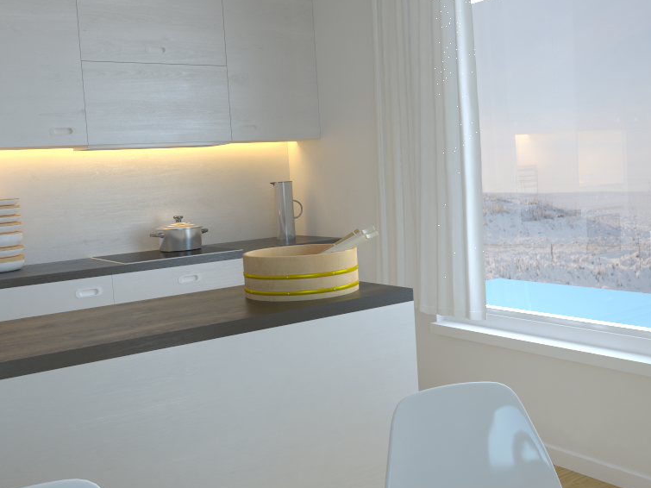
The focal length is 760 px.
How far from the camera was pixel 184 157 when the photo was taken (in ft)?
14.9

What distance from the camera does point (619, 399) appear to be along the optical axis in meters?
3.05

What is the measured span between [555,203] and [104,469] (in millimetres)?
2221

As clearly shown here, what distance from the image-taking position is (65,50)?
3756mm

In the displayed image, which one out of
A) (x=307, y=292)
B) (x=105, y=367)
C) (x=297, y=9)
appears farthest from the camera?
(x=297, y=9)

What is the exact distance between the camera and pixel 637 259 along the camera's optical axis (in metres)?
3.01

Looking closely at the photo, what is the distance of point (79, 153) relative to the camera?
420cm

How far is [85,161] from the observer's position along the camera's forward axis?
422 centimetres

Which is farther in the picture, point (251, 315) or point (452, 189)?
point (452, 189)

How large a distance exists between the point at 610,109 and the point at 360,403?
162cm

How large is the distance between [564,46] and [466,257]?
3.37 ft

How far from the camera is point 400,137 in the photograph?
12.8ft

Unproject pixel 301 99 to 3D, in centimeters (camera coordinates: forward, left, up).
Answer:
(452, 14, 86)

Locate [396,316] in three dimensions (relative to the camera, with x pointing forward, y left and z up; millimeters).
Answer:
(2407, -223, -229)

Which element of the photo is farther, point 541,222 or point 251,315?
point 541,222

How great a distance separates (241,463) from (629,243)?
182cm

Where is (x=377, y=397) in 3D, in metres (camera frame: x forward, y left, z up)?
(2.38, -0.16, -0.48)

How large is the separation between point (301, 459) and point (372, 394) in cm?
30

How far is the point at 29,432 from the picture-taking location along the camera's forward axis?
180cm

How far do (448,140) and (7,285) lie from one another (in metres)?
2.12

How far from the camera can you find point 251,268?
2.41 m

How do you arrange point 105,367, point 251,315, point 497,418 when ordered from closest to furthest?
point 497,418 < point 105,367 < point 251,315
